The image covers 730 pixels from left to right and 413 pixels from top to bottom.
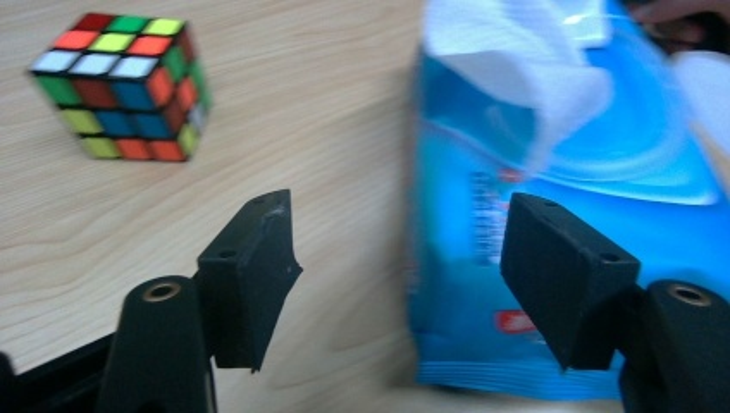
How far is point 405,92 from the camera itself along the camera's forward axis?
0.873ft

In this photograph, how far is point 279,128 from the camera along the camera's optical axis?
0.238 metres

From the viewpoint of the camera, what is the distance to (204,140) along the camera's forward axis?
8.98 inches

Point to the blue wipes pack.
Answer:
[639, 234]

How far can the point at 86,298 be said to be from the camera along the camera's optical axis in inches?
6.57

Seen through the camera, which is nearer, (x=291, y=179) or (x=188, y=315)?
(x=188, y=315)

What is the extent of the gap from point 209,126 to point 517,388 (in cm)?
21.8

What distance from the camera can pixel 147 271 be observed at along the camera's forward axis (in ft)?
0.579

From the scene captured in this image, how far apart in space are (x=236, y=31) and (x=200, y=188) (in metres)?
0.162

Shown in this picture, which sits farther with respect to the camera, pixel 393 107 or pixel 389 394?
pixel 393 107

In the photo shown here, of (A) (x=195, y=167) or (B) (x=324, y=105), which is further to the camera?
(B) (x=324, y=105)

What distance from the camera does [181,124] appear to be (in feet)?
0.676

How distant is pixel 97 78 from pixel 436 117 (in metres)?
0.159

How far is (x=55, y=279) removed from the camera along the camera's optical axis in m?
0.171

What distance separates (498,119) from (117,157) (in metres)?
0.207

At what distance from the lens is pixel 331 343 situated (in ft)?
0.529

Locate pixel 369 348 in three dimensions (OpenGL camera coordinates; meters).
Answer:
(0.003, -0.061, -0.160)

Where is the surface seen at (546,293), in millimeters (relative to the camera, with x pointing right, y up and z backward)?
(40, -19, -82)
